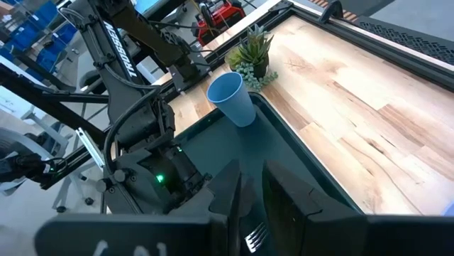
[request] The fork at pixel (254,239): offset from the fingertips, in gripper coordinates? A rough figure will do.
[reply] 1 in right, then 10 in down, then 7 in forward
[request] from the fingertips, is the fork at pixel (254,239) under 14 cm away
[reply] no
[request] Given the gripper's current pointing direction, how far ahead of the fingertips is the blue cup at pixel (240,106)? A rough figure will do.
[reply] 14 in
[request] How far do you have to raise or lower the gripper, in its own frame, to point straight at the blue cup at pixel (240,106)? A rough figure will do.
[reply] 3 in down
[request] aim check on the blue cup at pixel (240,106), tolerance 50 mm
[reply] no
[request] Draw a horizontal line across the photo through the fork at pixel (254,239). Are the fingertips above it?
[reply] yes
